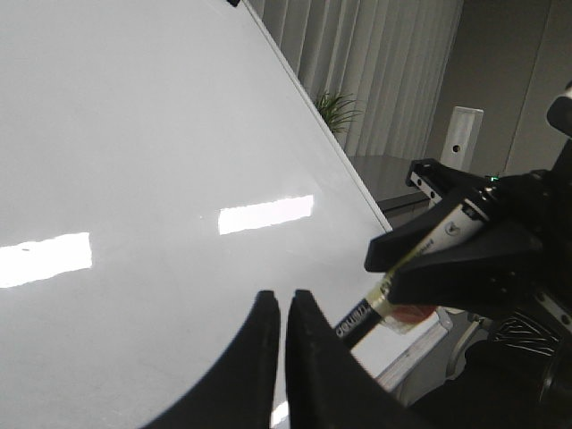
The lateral shift required before the jaws line up with the marker located at (357, 317) is 38 mm right.
The off-center distance of the board located at (134, 134) from the gripper centerline is 135 mm left.
